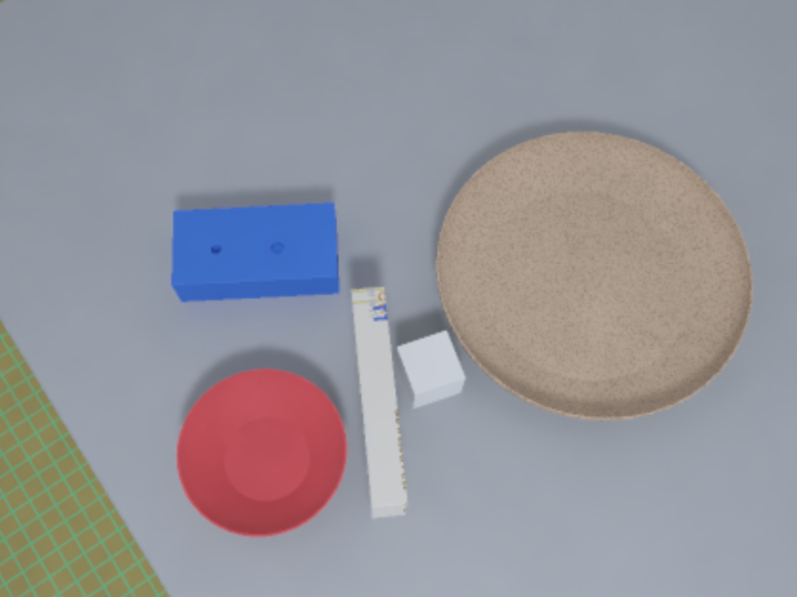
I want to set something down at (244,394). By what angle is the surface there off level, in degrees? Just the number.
46

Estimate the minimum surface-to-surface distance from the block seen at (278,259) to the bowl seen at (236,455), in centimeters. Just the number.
6.4

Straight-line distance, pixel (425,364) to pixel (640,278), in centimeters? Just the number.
17.9

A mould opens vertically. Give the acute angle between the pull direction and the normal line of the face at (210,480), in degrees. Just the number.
44

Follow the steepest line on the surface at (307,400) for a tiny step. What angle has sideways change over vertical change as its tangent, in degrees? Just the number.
42

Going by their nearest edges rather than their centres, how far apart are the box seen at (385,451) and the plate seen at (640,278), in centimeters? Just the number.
3.8

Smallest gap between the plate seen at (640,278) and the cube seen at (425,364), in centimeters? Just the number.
0.6

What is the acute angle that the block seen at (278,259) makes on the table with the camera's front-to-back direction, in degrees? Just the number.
84

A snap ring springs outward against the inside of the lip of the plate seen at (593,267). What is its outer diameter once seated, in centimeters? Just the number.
21.6

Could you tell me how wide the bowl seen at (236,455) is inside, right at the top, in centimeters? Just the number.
10.7

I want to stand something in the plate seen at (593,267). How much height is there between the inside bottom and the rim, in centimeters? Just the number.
2.6

